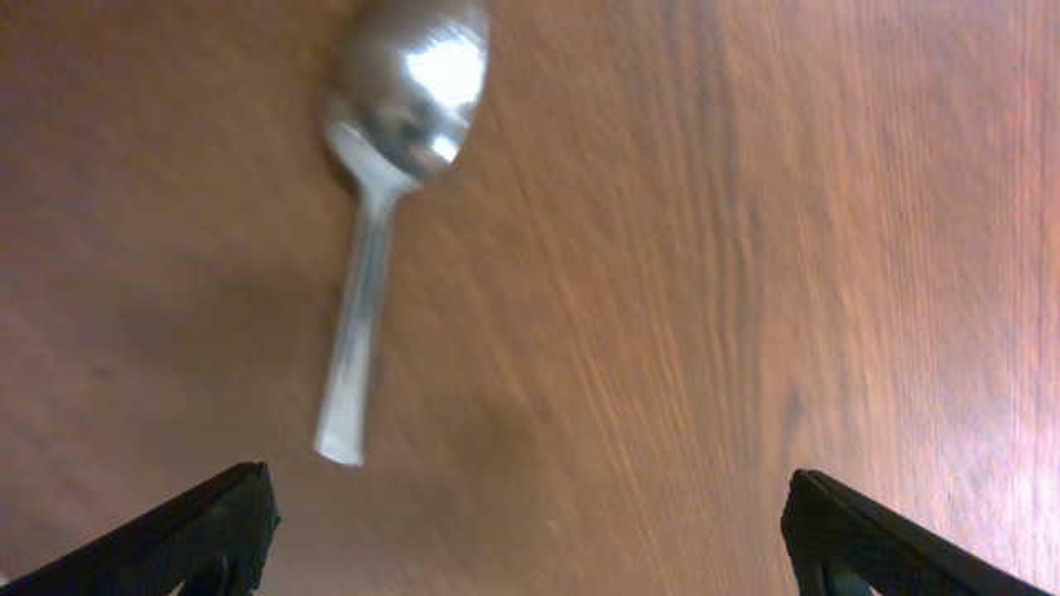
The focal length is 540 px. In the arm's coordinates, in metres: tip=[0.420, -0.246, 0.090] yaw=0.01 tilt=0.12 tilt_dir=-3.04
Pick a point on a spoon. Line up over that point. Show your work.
Spoon: at (406, 88)
Going straight down, the gripper lands at: (560, 279)
Gap right in the picture ≈ -0.047 m
Gap up in the picture ≈ 0.059 m
Picture right, in the arm's axes = (cos(yaw), sin(yaw)) = (cos(0.01), sin(0.01)) = (1.000, 0.010)
Picture up, in the arm's axes = (-sin(yaw), cos(yaw)) = (-0.010, 1.000)
Move = gap right · picture right + gap up · picture up = -0.047 · (1.000, 0.010) + 0.059 · (-0.010, 1.000) = (-0.048, 0.059) m
New position = tip + move = (0.420, -0.246) + (-0.048, 0.059) = (0.372, -0.187) m
Distance to move = √((-0.048)² + 0.059²) = 0.076 m
Lined up before the move (within 0.02 m)? 0.076 ≥ 0.02, so no
